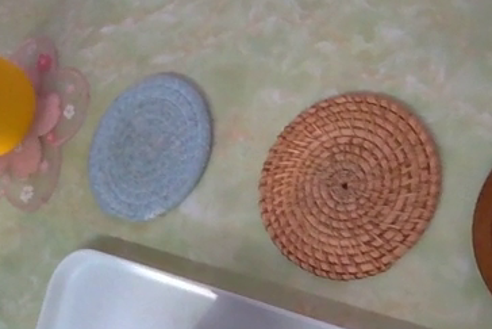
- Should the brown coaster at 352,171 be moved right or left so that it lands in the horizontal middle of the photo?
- left
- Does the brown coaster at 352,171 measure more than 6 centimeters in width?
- yes
